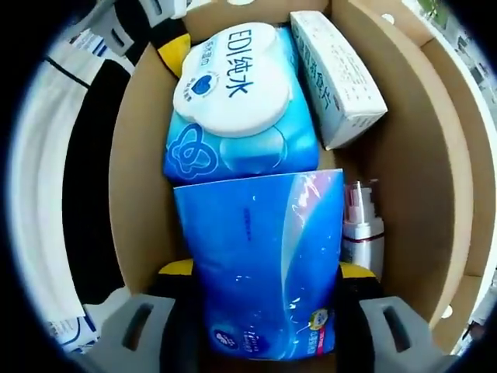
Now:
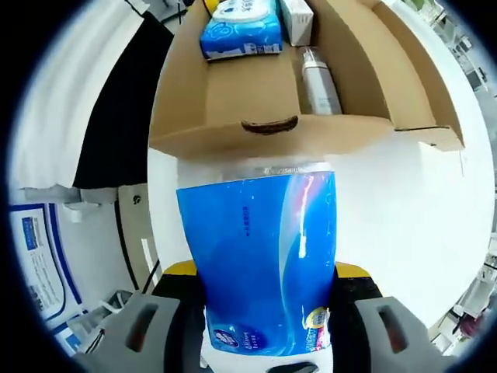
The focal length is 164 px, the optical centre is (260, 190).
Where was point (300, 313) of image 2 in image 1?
moved
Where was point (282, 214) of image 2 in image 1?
moved
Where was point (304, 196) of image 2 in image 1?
moved
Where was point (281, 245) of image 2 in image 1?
moved
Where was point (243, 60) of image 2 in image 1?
hidden
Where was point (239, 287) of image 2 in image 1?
moved
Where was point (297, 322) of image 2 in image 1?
moved
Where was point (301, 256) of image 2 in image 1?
moved
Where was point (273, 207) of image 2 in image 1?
moved
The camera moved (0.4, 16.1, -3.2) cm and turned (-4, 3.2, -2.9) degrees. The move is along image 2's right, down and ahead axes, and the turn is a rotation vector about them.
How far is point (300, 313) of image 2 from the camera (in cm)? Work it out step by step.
Same point in image 1: it moved, so can't triangulate
Depth ≈ 7.0 cm
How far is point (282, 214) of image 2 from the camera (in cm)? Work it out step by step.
Same point in image 1: it moved, so can't triangulate
Depth ≈ 7.3 cm
